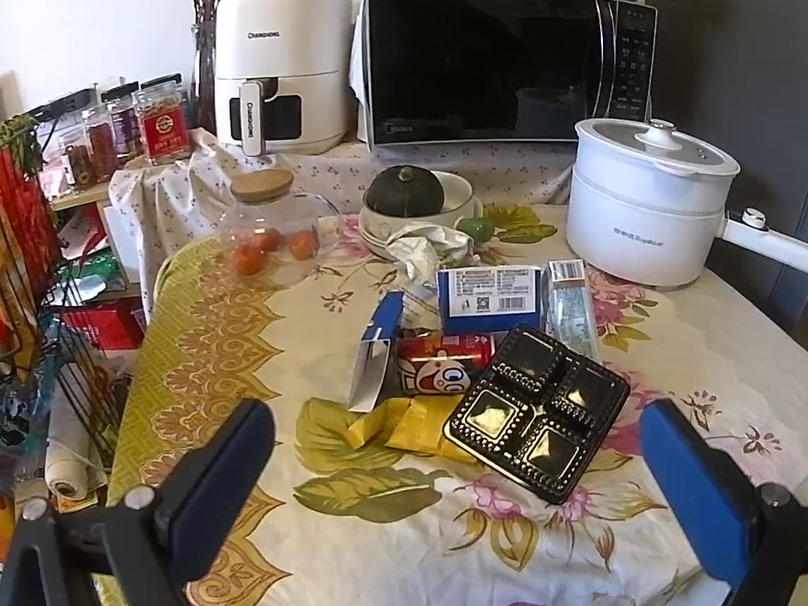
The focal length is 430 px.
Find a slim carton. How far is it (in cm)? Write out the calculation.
Pixel: (571, 306)
Edges: (545, 314), (592, 308)
Size in pixels = √((592 - 545)² + (314 - 308)²) = 47 px
Physical size ≈ 4.2 cm
Distance = focal length × physical size / size in pixels = 430 × 4.2 / 47 = 38.4 cm
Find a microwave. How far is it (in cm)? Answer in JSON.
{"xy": [510, 63], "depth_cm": 56.1}
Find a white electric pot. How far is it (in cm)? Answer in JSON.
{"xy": [651, 205], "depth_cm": 46.5}
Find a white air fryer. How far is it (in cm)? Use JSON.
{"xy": [281, 71], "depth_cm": 57.6}
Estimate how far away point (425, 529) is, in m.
0.27
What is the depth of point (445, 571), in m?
0.25
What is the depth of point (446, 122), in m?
0.60
